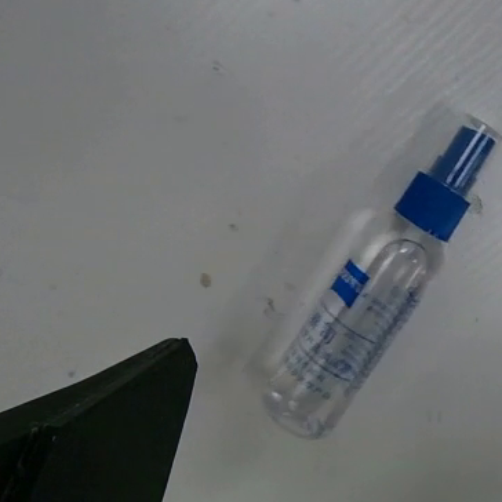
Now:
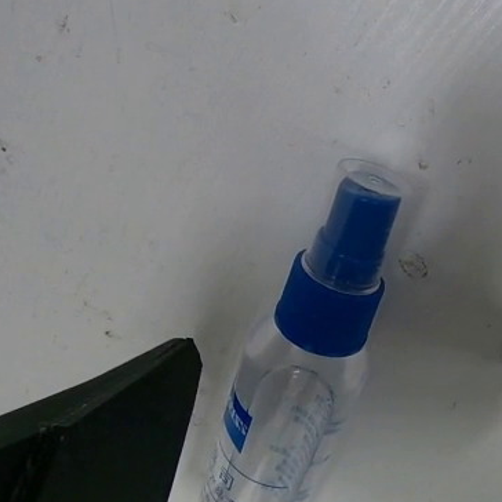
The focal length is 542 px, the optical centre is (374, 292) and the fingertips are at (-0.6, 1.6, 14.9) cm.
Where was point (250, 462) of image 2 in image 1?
[355, 316]
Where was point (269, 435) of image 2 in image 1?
[376, 293]
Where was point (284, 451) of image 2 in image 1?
[384, 307]
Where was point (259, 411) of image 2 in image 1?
[374, 273]
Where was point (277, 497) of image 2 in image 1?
[365, 350]
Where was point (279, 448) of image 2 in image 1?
[380, 304]
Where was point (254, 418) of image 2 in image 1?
[370, 278]
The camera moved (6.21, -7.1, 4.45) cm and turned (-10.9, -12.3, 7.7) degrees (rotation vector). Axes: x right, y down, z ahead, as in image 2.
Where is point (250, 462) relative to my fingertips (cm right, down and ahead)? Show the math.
Same point in image 1: (355, 316)
Lens distortion: small
Corrected for the turn = (355, 316) rotated by (10.9, 12.3, -7.7) degrees = (469, 206)
Shift in y = 206 - 462 = -256 px
Pixels from centre = 206 - 292 = -86 px
Depth = (focal length · move down - pixels from centre · move ahead) / shift = (542 · (-7.1) - (-86) · 4.45) / (-256) = (-3848.2 - (-382.7)) / (-256) = -3465.5 / (-256) = 13.5 cm
Right of the camera = (x - centre x) · depth / focal length = (250 - 374) · 13.5 / 542 = -3.1 cm
Down from the camera = (y - centre y) · depth / focal length = (462 - 292) · 13.5 / 542 = 4.2 cm
From the fingertips = (right, down, depth) - fingertips = (-3.1, 4.2, 13.5) - (-0.6, 1.6, 14.9) = (-2.5, 2.6, -1.4) cm
Between the fingers? maybe
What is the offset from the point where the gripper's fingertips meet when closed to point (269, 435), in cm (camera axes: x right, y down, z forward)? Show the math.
Same point in image 1: (376, 293)
Lens distortion: small
Corrected for the turn = (376, 293) rotated by (10.9, 12.3, -7.7) degrees = (488, 179)
Shift in y = 179 - 435 = -256 px
Pixels from centre = 179 - 292 = -113 px
Depth = (focal length · move down - pixels from centre · move ahead) / shift = (542 · (-7.1) - (-113) · 4.45) / (-256) = (-3848.2 - (-502.85)) / (-256) = -3345.35 / (-256) = 13.1 cm
Right of the camera = (x - centre x) · depth / focal length = (269 - 374) · 13.1 / 542 = -2.5 cm
Down from the camera = (y - centre y) · depth / focal length = (435 - 292) · 13.1 / 542 = 3.5 cm
From the fingertips = (right, down, depth) - fingertips = (-2.5, 3.5, 13.1) - (-0.6, 1.6, 14.9) = (-1.9, 1.9, -1.8) cm
Between the fingers? maybe
